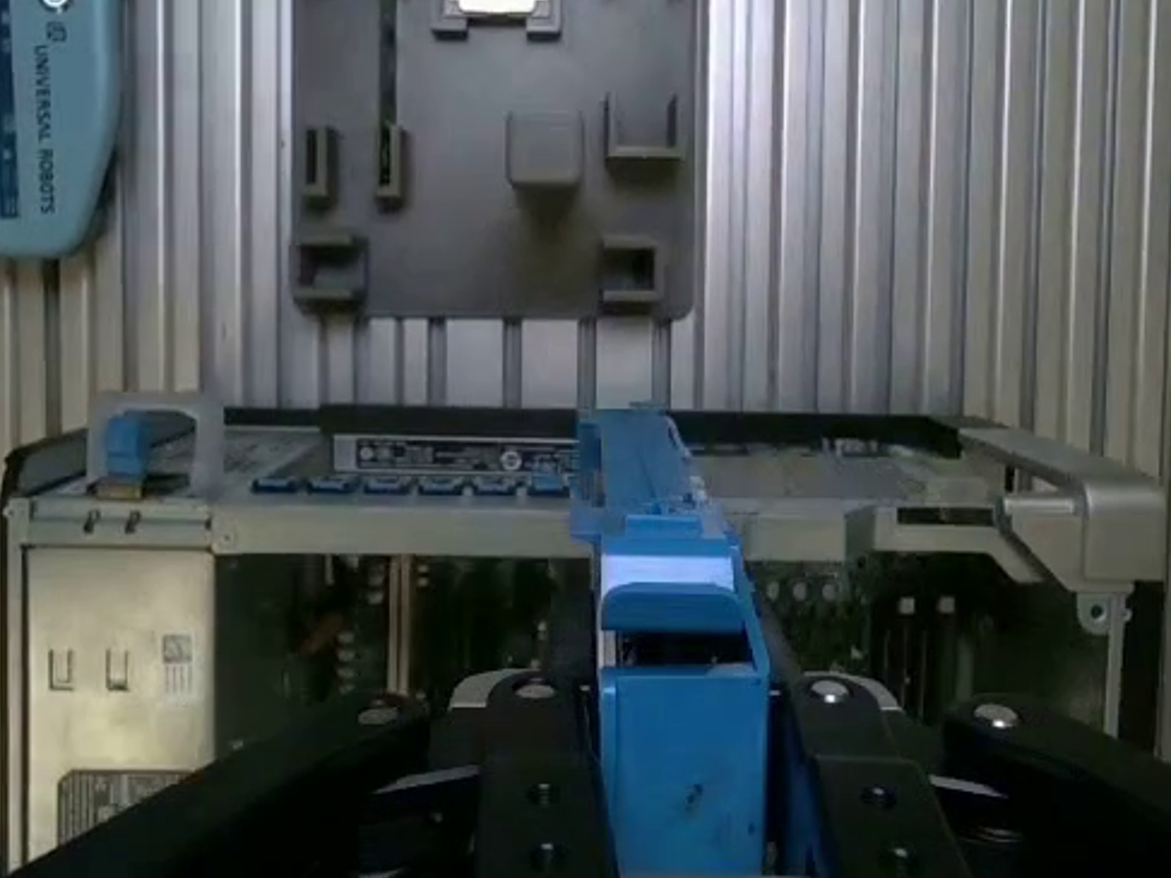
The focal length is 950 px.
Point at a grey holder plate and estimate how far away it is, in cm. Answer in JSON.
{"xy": [414, 87], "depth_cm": 48.1}
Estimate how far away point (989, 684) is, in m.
0.467
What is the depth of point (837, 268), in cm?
49.8
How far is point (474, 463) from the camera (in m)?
0.478
